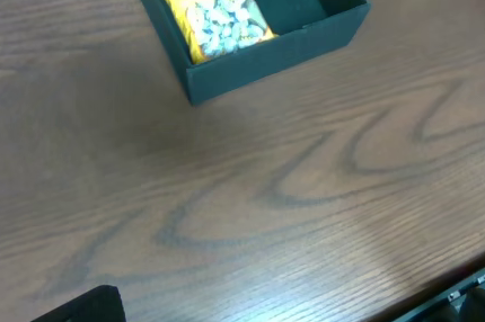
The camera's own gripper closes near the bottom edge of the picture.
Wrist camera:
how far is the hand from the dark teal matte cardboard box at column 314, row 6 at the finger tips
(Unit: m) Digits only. 0.430
